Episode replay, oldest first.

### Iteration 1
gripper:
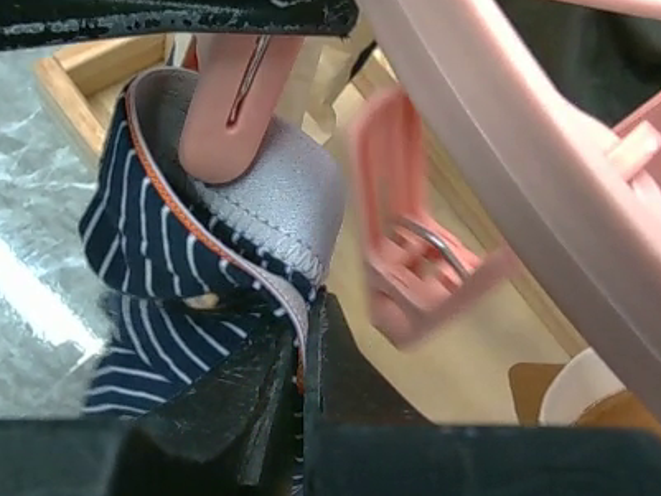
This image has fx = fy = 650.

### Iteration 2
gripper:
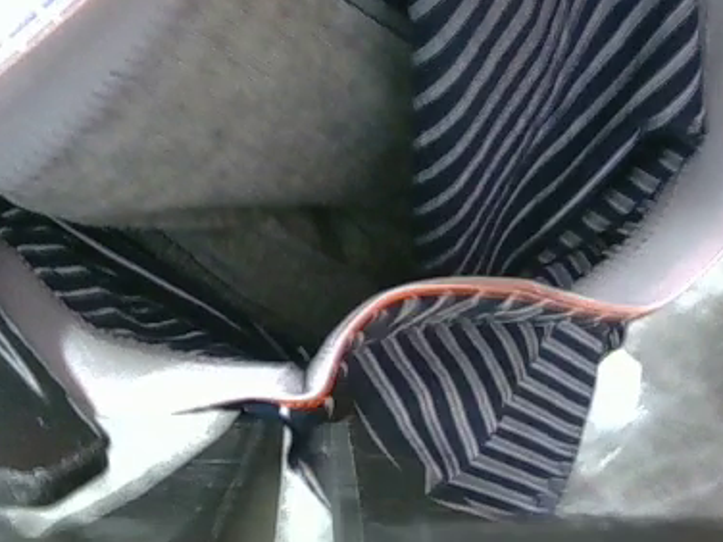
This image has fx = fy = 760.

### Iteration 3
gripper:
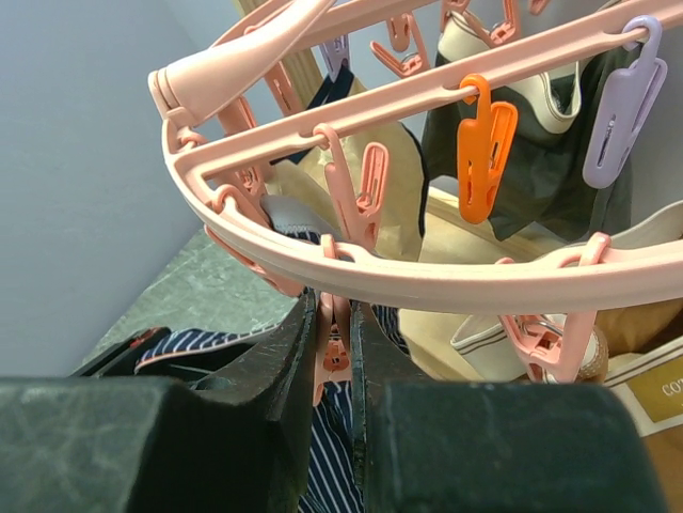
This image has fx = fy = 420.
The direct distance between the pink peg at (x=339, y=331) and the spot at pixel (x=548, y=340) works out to 73 mm.
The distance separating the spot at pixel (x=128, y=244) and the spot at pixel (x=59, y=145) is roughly 197 mm.
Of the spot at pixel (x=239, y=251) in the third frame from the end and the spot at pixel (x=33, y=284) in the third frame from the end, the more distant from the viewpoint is the spot at pixel (x=33, y=284) in the third frame from the end.
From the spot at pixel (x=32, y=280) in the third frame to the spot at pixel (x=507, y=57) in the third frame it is 759 mm.
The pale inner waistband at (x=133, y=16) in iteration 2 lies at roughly 105 mm from the camera.
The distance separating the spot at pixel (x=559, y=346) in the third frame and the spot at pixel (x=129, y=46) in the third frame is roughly 759 mm.
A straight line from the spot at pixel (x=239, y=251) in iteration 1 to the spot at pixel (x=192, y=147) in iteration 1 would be 24 mm long.
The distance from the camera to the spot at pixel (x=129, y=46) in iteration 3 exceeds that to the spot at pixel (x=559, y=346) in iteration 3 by 523 mm.
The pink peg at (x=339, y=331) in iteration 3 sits 141 mm from the camera.
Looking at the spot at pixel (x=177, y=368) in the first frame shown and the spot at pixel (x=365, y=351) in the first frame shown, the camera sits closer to the spot at pixel (x=177, y=368) in the first frame shown.
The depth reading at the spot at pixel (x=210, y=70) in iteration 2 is 119 mm.
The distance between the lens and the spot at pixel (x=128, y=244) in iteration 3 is 755 mm.
